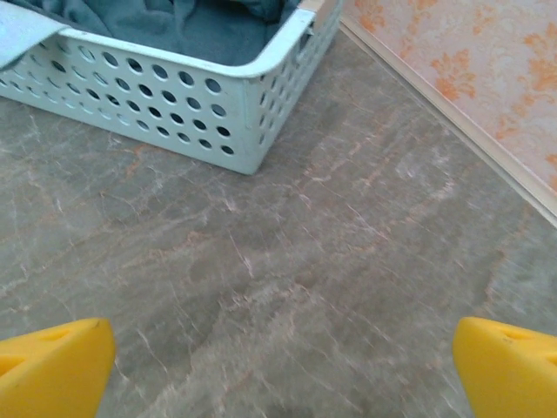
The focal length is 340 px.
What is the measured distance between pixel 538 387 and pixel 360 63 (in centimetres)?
27.5

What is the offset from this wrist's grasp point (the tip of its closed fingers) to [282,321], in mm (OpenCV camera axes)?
(0, 23, 77)

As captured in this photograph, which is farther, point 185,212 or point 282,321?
point 185,212

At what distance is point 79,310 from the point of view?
172 mm

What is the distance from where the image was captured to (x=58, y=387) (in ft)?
0.237

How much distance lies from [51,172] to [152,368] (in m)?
0.149

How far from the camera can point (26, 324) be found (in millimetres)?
168

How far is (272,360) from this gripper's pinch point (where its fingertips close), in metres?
0.077

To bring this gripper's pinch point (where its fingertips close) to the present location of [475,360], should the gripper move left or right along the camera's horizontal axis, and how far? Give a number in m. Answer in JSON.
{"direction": "right", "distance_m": 0.048}

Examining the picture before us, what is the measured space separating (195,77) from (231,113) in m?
0.024

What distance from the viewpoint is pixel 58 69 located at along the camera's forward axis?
196 millimetres

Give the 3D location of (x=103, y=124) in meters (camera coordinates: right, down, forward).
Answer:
(-0.124, -0.056, 0.234)

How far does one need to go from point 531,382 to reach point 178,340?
5.63 inches

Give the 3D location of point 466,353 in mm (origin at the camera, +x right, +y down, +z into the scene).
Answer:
(48, 39, 88)

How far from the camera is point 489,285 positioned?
181 millimetres

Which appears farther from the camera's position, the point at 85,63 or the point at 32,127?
the point at 32,127

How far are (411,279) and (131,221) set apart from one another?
16.3 cm

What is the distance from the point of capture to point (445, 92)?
32.9cm

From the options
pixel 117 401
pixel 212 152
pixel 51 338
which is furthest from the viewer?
pixel 212 152

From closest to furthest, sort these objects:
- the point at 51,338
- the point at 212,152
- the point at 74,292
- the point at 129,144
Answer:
the point at 51,338 < the point at 74,292 < the point at 212,152 < the point at 129,144

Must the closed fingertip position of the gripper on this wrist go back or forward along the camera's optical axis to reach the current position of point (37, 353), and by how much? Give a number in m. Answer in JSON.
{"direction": "back", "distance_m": 0.023}

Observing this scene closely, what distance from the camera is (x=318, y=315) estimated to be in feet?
0.563

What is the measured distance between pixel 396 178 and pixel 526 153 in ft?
0.450

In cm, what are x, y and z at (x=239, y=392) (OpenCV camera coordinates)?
(-1.9, 8.4, 15.2)

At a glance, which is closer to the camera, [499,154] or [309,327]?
[309,327]

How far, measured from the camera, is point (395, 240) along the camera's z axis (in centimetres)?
19.5

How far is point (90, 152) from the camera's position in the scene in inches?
9.12
